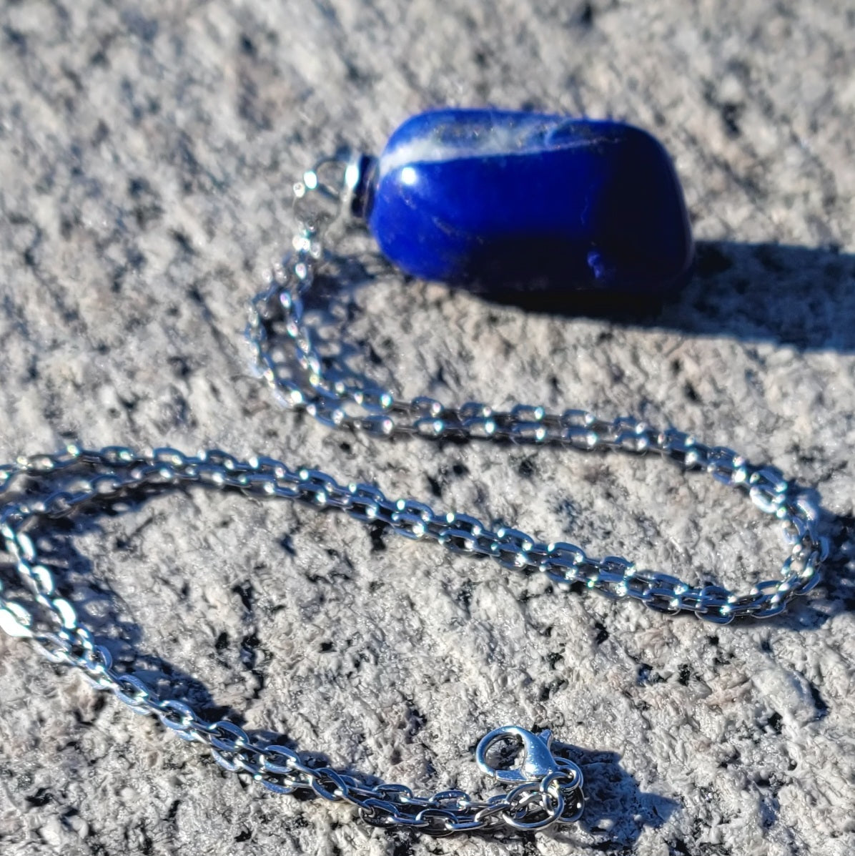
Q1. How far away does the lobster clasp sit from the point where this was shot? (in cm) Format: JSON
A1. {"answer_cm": 14.5}

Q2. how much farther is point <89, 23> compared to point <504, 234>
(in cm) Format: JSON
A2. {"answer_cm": 3.3}

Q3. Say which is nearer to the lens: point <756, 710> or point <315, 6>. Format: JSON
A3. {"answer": "point <756, 710>"}

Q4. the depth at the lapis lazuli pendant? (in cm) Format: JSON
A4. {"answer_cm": 16.1}

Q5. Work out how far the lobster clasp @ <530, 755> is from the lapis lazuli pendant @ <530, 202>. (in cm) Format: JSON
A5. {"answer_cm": 5.4}

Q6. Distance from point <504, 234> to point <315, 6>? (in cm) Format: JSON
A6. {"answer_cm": 5.1}

